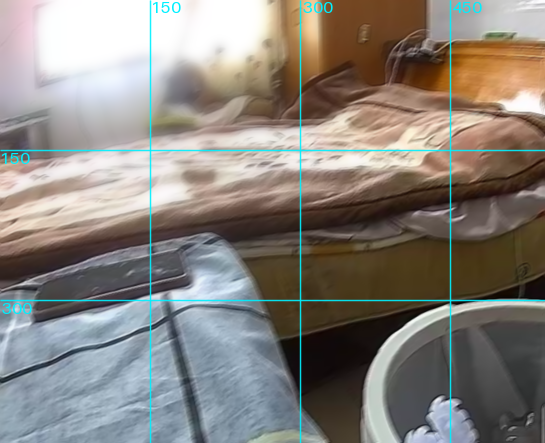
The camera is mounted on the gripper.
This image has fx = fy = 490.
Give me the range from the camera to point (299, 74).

2.57 m

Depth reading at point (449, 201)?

0.90 m

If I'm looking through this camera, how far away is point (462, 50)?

1.84 m

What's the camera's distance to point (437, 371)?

0.32 m

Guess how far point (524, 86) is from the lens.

1.47 m

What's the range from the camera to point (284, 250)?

0.84 m

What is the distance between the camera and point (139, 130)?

2.82 m

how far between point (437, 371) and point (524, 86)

1.48 m

